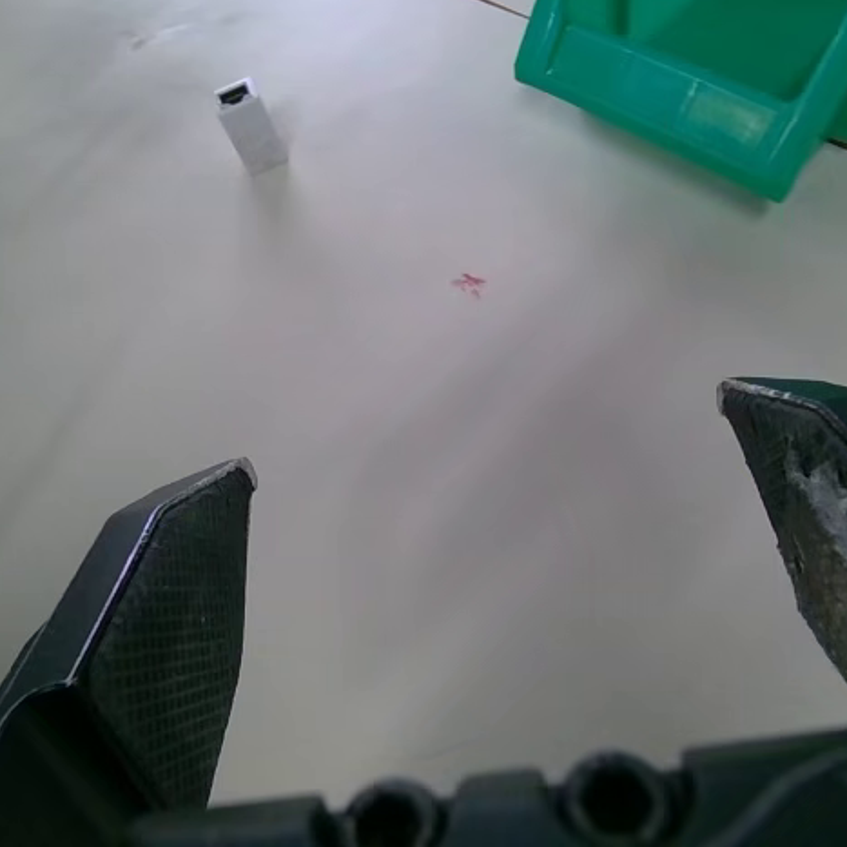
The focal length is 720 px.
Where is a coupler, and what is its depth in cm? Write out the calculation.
Pixel: (249, 122)
Opposite edges: (228, 139), (270, 118)
Span in pixels = sqrt((270 - 228)^2 + (139 - 118)^2) = 47 px
Actual span ≈ 2.0 cm
Distance from the camera = focal length * actual span / span in pixels = 720 * 2.0 / 47 = 30.6 cm
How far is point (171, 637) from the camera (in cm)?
7.2
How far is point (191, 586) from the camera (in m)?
0.078
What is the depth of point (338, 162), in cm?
30.8
